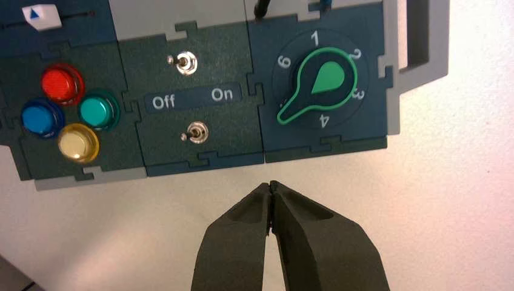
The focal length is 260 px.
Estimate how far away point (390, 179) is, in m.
0.301
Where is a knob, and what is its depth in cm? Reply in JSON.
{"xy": [320, 84], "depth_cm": 17.8}
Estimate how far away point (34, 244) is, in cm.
33.2
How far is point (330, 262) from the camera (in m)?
0.070
